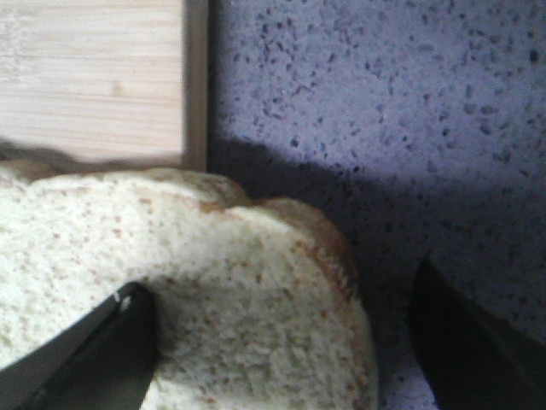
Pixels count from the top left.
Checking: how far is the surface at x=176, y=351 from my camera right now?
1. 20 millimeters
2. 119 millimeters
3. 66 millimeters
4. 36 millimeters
2. 119 millimeters
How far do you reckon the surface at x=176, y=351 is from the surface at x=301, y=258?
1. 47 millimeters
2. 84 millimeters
1. 47 millimeters
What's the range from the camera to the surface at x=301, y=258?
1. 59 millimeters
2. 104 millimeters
2. 104 millimeters
